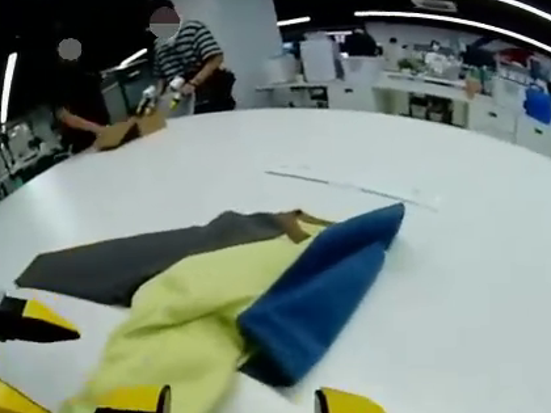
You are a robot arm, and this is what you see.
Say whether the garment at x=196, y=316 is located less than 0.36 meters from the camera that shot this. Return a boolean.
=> True
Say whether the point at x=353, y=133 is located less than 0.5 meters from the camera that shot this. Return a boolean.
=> False
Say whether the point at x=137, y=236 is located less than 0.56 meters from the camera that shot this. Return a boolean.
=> True
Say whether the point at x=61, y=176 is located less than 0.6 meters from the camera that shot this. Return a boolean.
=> False
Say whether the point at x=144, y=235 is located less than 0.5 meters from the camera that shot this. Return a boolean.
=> True
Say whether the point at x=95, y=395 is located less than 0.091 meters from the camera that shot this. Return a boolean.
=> False
